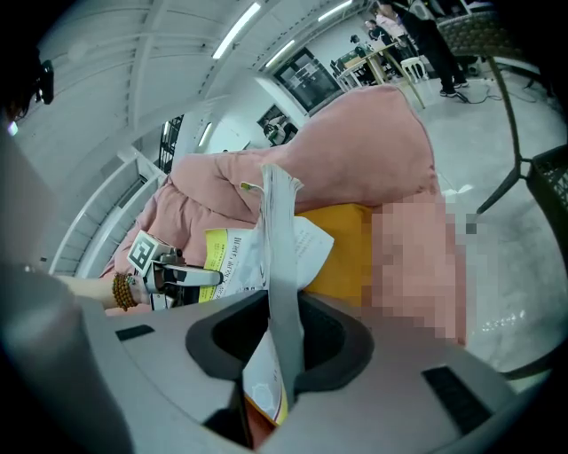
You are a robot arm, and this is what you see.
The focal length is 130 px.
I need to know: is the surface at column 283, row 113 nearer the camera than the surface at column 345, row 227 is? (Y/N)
N
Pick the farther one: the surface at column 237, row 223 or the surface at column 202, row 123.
surface at column 202, row 123
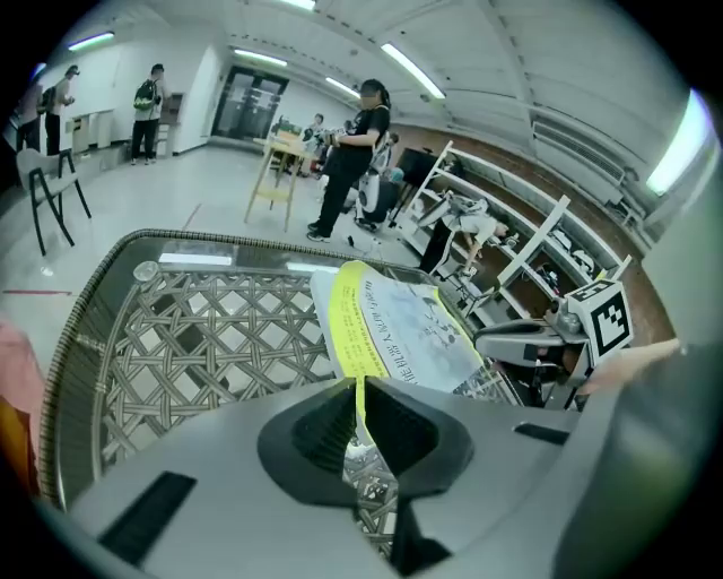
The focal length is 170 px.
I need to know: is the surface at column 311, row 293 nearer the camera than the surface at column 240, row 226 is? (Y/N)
Y
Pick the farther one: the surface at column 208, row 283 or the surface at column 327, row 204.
surface at column 327, row 204
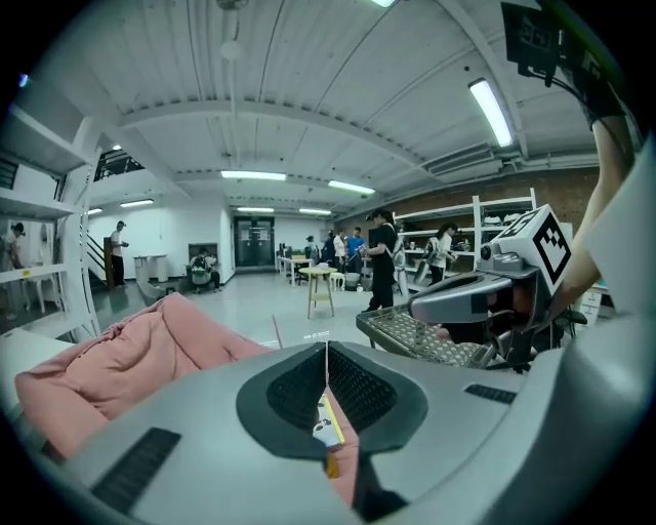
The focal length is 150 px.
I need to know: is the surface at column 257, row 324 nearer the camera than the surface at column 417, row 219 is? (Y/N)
Y
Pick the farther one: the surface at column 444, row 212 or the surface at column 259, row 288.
surface at column 259, row 288
